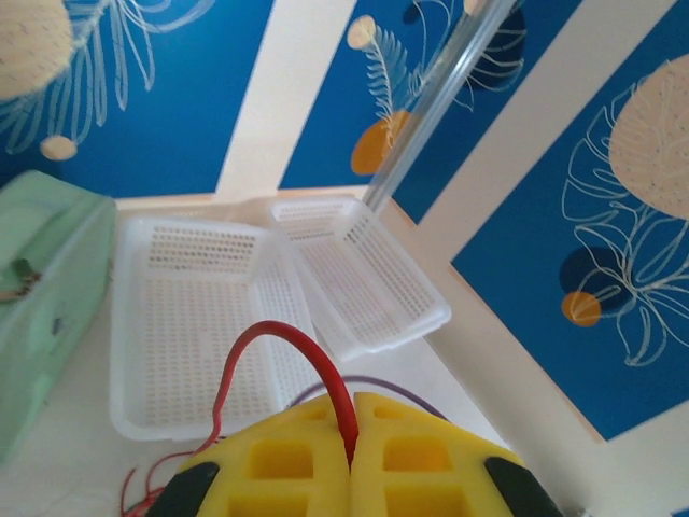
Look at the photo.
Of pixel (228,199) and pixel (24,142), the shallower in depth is pixel (24,142).
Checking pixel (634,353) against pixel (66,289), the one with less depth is pixel (66,289).
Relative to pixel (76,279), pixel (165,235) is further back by 0.20m.
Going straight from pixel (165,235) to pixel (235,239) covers 0.11m.
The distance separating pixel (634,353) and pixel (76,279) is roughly 0.79m.
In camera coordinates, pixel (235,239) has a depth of 0.72m.
